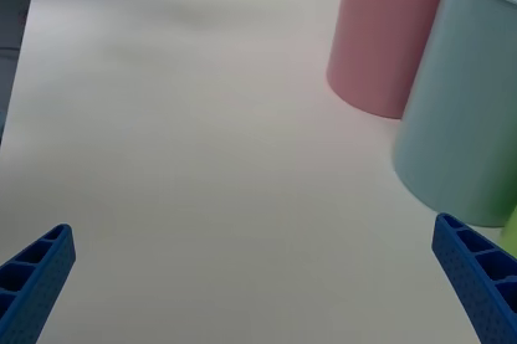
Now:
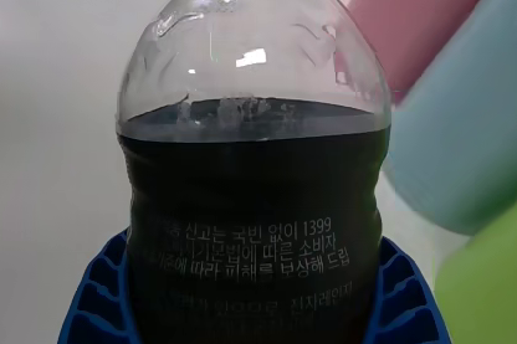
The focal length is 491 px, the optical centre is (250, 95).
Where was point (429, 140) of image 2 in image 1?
[434, 142]
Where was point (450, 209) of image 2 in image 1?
[476, 204]
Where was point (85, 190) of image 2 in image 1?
[114, 265]
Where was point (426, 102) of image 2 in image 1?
[421, 106]
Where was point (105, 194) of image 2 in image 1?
[133, 264]
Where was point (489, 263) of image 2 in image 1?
out of view
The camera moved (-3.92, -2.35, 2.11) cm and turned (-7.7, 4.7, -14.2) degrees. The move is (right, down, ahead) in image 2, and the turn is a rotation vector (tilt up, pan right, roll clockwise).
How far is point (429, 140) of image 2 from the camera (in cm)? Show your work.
Match in image 1: (434, 142)
Lens distortion: small
Corrected for the turn = (434, 142) rotated by (7.7, -4.7, 14.2) degrees = (380, 113)
Shift in x = 380 - 429 = -49 px
Pixels from centre = 380 - 250 = 130 px
Depth = (focal length · move right - pixels from centre · move ahead) / shift = (491 · (-3.92) - 130 · 2.11) / (-49) = (-1924.72 - 274.3) / (-49) = -2199.02 / (-49) = 44.9 cm
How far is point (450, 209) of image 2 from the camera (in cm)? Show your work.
Match in image 1: (476, 204)
Lens distortion: small
Corrected for the turn = (476, 204) rotated by (7.7, -4.7, 14.2) degrees = (401, 179)
Shift in x = 401 - 450 = -49 px
Pixels from centre = 401 - 250 = 151 px
Depth = (focal length · move right - pixels from centre · move ahead) / shift = (491 · (-3.92) - 151 · 2.11) / (-49) = (-1924.72 - 318.61) / (-49) = -2243.33 / (-49) = 45.8 cm
